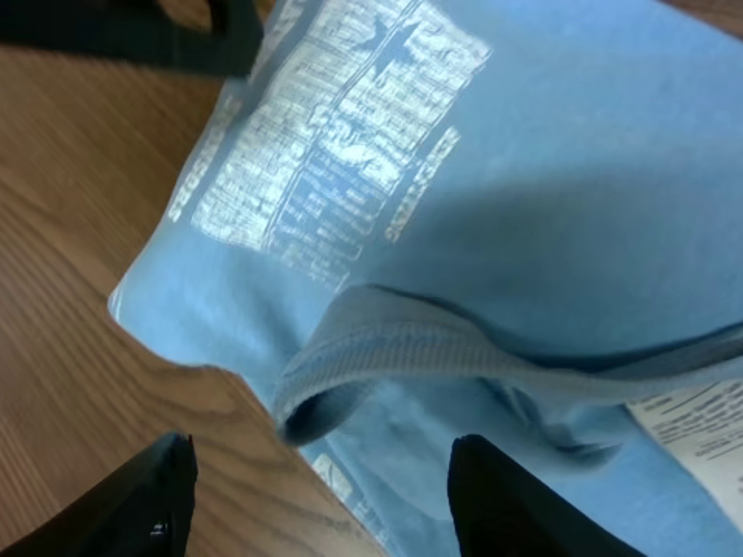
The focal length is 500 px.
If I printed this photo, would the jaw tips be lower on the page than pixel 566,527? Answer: no
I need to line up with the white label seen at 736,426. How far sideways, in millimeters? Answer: right: 94
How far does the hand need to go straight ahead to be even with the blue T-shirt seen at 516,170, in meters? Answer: 0.053
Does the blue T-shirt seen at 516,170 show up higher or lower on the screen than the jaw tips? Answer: higher
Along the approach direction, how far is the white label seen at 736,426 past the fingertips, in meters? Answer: 0.017
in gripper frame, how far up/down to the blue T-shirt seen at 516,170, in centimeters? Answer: up: 4.3
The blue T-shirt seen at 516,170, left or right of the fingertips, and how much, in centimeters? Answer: right: 4.8
